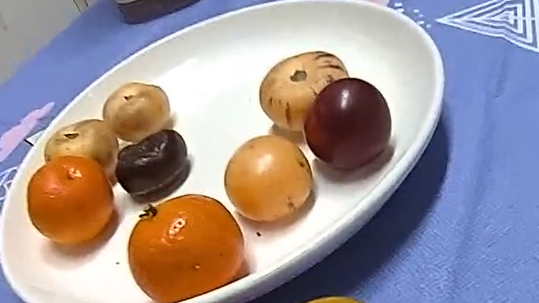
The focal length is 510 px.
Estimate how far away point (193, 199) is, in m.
0.185
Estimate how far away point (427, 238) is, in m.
0.203
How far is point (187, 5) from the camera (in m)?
0.522
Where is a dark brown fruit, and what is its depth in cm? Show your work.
Pixel: (348, 123)
Opposite edges: (330, 164), (370, 84)
Apparent size = sqrt((370 - 330)**2 + (164 - 84)**2) = 89 px
Actual size ~ 3.8 cm
Depth = focal length * actual size / apparent size = 510 * 3.8 / 89 = 21.8 cm
